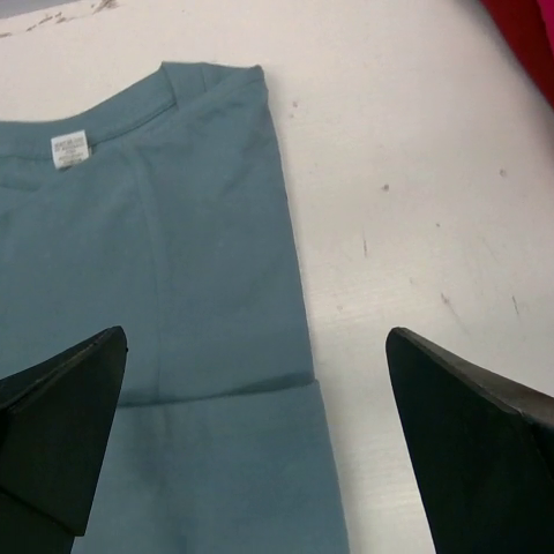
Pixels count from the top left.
**Relative to the white label seen at (69,147), is steering to the left a move toward or away from it?**
Toward

**To get the white label seen at (69,147) out of the picture by the shortest sideways route, do I slide it right or left?**
Left

